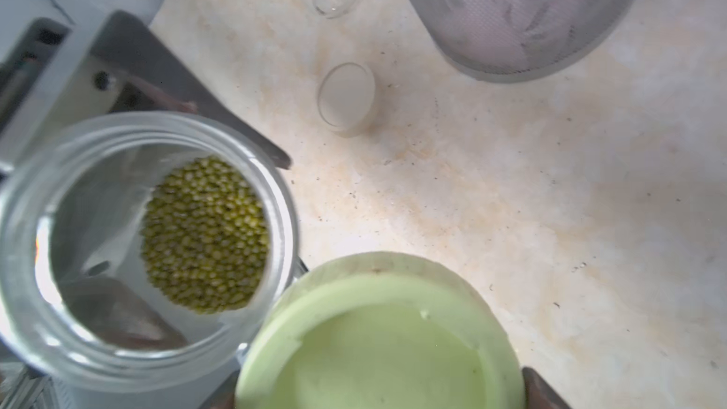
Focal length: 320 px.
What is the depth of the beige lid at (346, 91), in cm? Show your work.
Actual size: about 8.2 cm
Opposite edges: (346, 61), (346, 136)
Size in pixels = 136 - 61 = 75 px
Depth = focal length * actual size / size in pixels = 320 * 8.2 / 75 = 35.0 cm
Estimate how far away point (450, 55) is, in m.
0.30
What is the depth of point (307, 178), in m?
0.38
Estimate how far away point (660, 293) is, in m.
0.23
